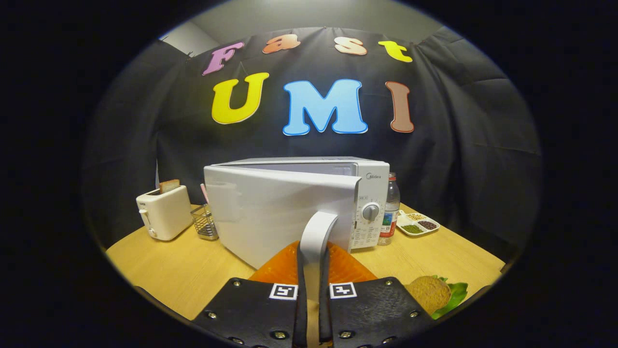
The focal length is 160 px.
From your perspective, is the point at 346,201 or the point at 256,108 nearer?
the point at 346,201

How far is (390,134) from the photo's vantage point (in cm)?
60.4

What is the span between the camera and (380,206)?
0.993ft

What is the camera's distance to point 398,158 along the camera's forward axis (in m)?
0.628

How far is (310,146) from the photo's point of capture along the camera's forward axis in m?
0.613

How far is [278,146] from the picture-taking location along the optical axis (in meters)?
0.619

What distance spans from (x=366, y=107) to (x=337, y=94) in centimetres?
13.7

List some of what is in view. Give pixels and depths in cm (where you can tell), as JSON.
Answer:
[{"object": "clear plastic bottle", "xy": [390, 208]}, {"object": "white boxy microwave", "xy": [309, 202], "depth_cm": 13.4}, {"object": "cream toaster", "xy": [164, 213]}, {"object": "pale wooden table", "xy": [159, 271]}, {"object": "small wire basket", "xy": [205, 222]}]

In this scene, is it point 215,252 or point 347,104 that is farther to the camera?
point 347,104

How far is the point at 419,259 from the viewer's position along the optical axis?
0.257m

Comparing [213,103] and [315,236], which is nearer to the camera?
[315,236]

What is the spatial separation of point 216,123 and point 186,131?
0.213 m

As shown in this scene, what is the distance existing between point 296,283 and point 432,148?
2.753 feet

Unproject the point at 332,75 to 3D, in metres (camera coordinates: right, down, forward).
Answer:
(0.085, -0.542, 0.563)

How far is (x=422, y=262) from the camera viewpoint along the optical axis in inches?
9.60

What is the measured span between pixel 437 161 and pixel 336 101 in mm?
588

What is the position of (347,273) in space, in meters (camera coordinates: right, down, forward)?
(0.021, 0.066, 0.080)

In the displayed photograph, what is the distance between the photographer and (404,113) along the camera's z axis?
584 mm
